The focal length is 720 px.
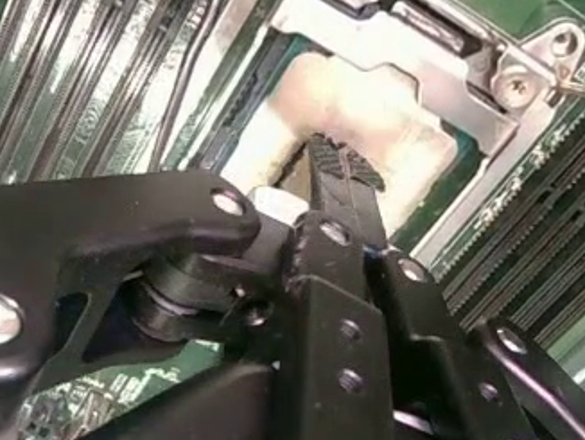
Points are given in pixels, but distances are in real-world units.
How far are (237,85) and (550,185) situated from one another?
7.7 centimetres

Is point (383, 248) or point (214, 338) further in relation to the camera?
point (383, 248)

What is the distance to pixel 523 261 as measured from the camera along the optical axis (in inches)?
7.13

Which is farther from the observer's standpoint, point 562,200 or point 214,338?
point 562,200

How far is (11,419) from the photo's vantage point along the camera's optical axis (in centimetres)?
7.0

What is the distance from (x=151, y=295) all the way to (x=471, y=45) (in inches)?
3.52

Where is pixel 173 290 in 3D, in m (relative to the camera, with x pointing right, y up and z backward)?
(-0.018, -0.010, -0.106)

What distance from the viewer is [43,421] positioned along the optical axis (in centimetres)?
20.9

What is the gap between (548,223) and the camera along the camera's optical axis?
0.575 ft

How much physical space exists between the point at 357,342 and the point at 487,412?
0.060 feet

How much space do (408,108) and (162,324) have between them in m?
0.076

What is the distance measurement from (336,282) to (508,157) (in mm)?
77

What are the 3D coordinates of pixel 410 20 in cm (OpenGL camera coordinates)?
(2.4, 4.1, -14.6)

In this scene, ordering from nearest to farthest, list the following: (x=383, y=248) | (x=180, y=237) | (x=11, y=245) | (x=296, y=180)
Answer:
(x=11, y=245)
(x=180, y=237)
(x=383, y=248)
(x=296, y=180)

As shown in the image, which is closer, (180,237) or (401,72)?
(180,237)

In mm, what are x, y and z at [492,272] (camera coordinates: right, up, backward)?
(51, -13, -183)

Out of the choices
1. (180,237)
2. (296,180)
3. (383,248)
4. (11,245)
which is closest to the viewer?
(11,245)

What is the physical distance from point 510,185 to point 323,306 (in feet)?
0.304

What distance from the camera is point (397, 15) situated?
0.474 ft

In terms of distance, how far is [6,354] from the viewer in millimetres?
66

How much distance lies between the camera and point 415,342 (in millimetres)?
104

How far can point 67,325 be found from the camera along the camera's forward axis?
9.3 cm

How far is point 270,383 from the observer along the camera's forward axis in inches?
3.31
